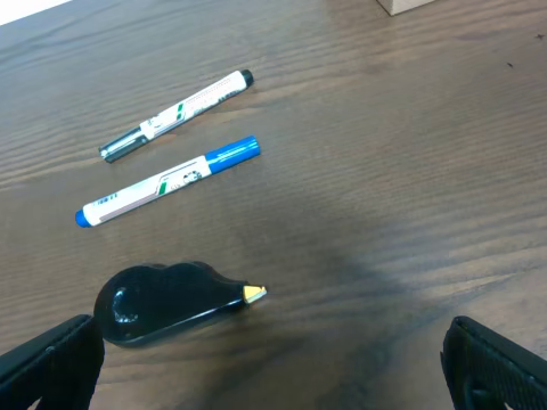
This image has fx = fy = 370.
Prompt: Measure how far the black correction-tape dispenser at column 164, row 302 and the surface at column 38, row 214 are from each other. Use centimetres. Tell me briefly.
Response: 15.8 cm

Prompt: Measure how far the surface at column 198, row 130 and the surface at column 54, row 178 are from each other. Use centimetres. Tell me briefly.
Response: 12.9 cm

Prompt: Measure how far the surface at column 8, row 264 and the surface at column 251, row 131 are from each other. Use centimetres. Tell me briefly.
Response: 20.2 cm

